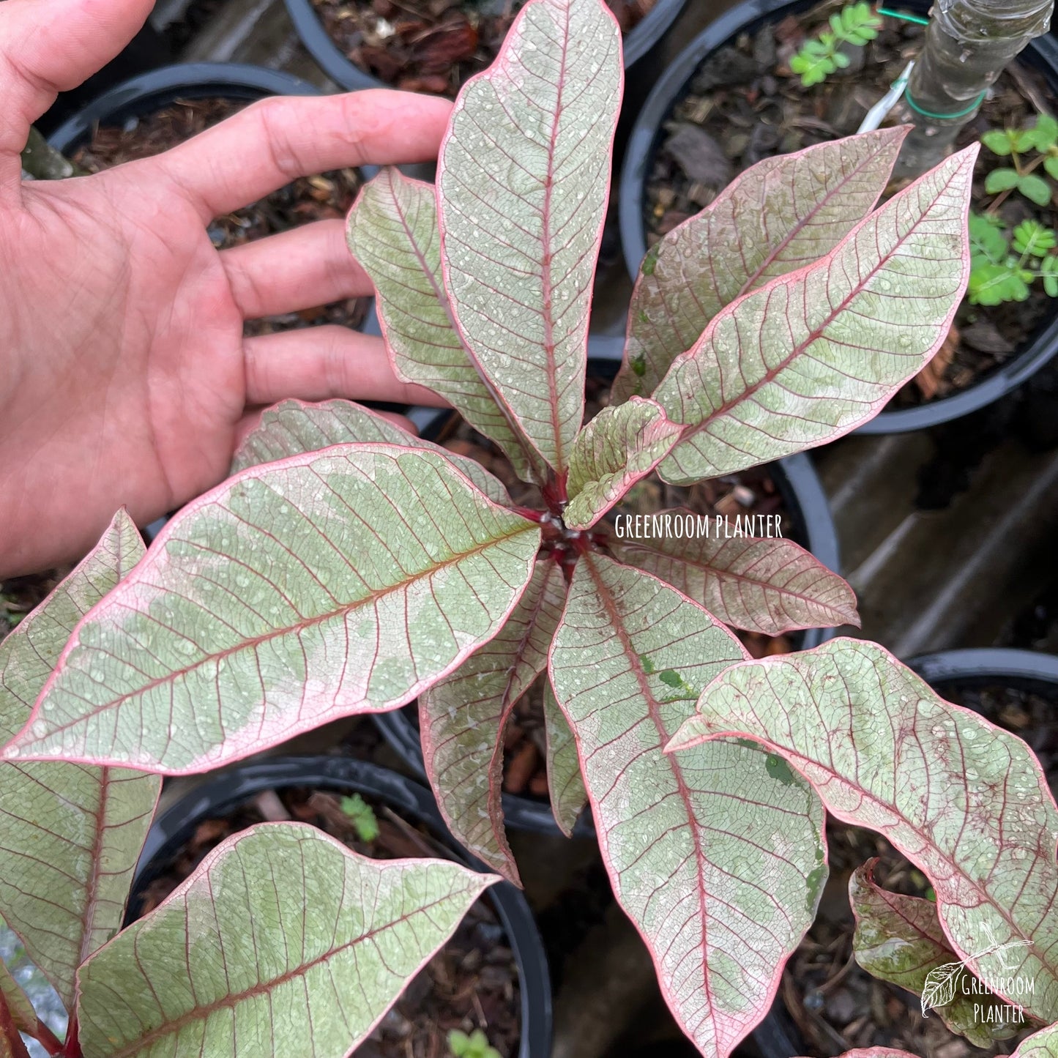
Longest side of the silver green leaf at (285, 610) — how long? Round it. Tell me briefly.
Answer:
close to 5 inches
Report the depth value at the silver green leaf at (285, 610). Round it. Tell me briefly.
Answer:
It's 12 inches away.
